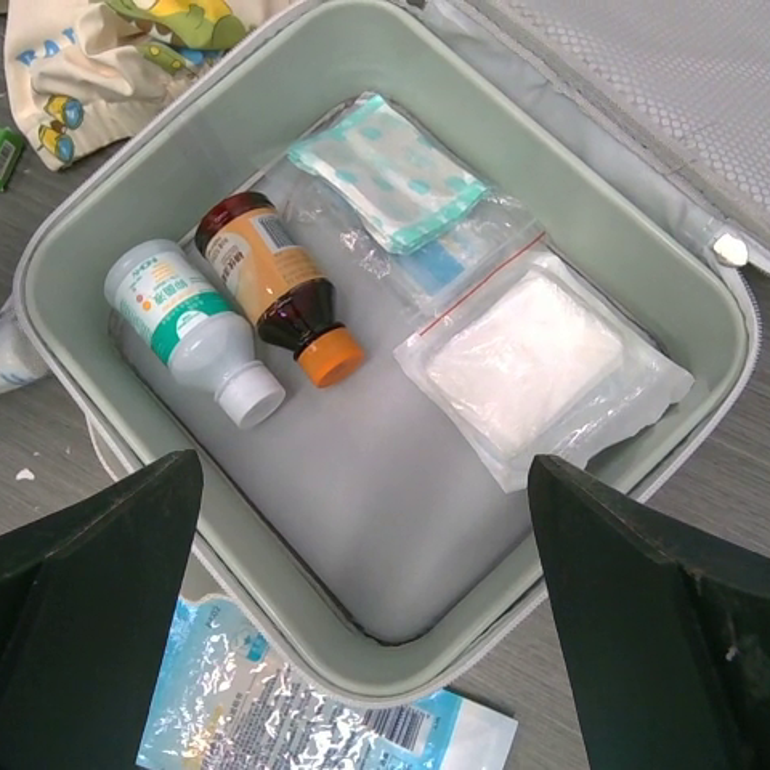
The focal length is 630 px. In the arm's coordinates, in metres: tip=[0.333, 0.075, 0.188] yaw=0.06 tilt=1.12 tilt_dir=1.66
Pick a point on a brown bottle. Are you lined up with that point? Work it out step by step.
Brown bottle: pixel (278, 286)
Going straight down, the gripper lands at: (394, 510)
Gap right in the picture: about -0.051 m
Gap up in the picture: about 0.100 m
Picture right, in the arm's axes = (cos(yaw), sin(yaw)) = (cos(0.06), sin(0.06)) = (0.998, 0.060)
Picture up, in the arm's axes = (-sin(yaw), cos(yaw)) = (-0.060, 0.998)
Move = gap right * picture right + gap up * picture up = -0.051 * (0.998, 0.060) + 0.100 * (-0.060, 0.998) = (-0.057, 0.097) m
Target = tip + move = (0.333, 0.075) + (-0.057, 0.097) = (0.276, 0.172) m
Distance to move = sqrt((-0.057)^2 + 0.097^2) = 0.113 m
Lined up (within 0.02 m)? 0.113 >= 0.02, so no
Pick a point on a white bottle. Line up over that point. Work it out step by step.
White bottle: pixel (188, 321)
Going straight down, the gripper lands at: (394, 510)
Gap right in the picture: about -0.093 m
Gap up in the picture: about 0.086 m
Picture right, in the arm's axes = (cos(yaw), sin(yaw)) = (cos(0.06), sin(0.06)) = (0.998, 0.060)
Picture up, in the arm's axes = (-sin(yaw), cos(yaw)) = (-0.060, 0.998)
Move = gap right * picture right + gap up * picture up = -0.093 * (0.998, 0.060) + 0.086 * (-0.060, 0.998) = (-0.098, 0.080) m
Target = tip + move = (0.333, 0.075) + (-0.098, 0.080) = (0.235, 0.155) m
Distance to move = sqrt((-0.098)^2 + 0.080^2) = 0.127 m
Lined up before the move (within 0.02 m)? 0.127 >= 0.02, so no
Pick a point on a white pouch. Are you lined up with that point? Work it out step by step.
White pouch: pixel (541, 374)
Going straight down, the gripper lands at: (394, 510)
Gap right in the picture: about 0.071 m
Gap up in the picture: about 0.061 m
Picture right, in the arm's axes = (cos(yaw), sin(yaw)) = (cos(0.06), sin(0.06)) = (0.998, 0.060)
Picture up, in the arm's axes = (-sin(yaw), cos(yaw)) = (-0.060, 0.998)
Move = gap right * picture right + gap up * picture up = 0.071 * (0.998, 0.060) + 0.061 * (-0.060, 0.998) = (0.067, 0.065) m
Target = tip + move = (0.333, 0.075) + (0.067, 0.065) = (0.400, 0.140) m
Distance to move = sqrt(0.067^2 + 0.065^2) = 0.093 m
Lined up (within 0.02 m)? 0.093 >= 0.02, so no
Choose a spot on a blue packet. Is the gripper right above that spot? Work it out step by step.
Blue packet: pixel (384, 169)
Going straight down, the gripper lands at: (394, 510)
Gap right in the picture: about -0.002 m
Gap up in the picture: about 0.170 m
Picture right, in the arm's axes = (cos(yaw), sin(yaw)) = (cos(0.06), sin(0.06)) = (0.998, 0.060)
Picture up, in the arm's axes = (-sin(yaw), cos(yaw)) = (-0.060, 0.998)
Move = gap right * picture right + gap up * picture up = -0.002 * (0.998, 0.060) + 0.170 * (-0.060, 0.998) = (-0.012, 0.170) m
Target = tip + move = (0.333, 0.075) + (-0.012, 0.170) = (0.321, 0.245) m
Distance to move = sqrt((-0.012)^2 + 0.170^2) = 0.170 m
Lined up (within 0.02 m)? 0.170 >= 0.02, so no
